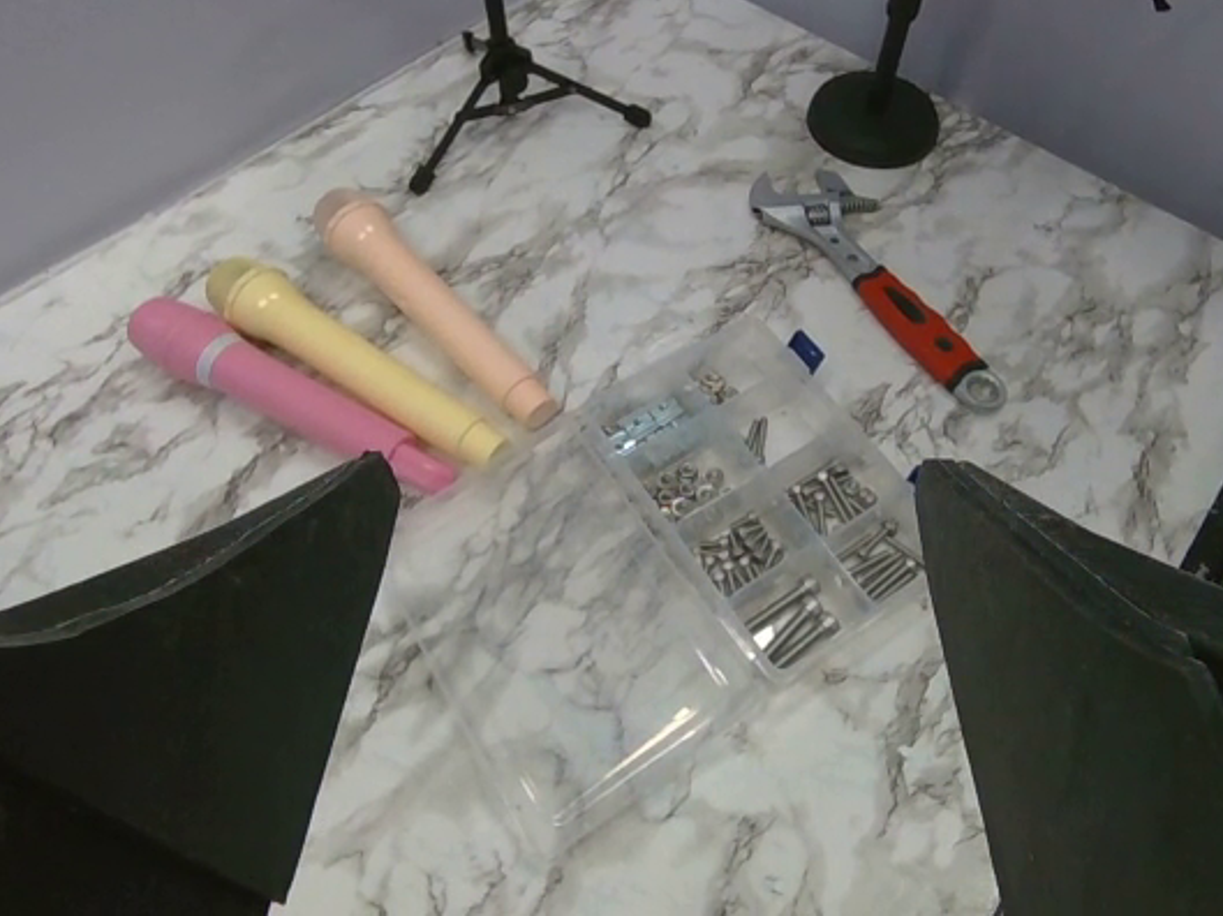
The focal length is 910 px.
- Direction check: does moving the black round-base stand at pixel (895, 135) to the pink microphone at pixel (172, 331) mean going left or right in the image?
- left
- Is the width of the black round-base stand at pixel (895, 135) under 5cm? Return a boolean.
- false
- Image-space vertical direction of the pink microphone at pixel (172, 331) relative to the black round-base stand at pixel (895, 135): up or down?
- down
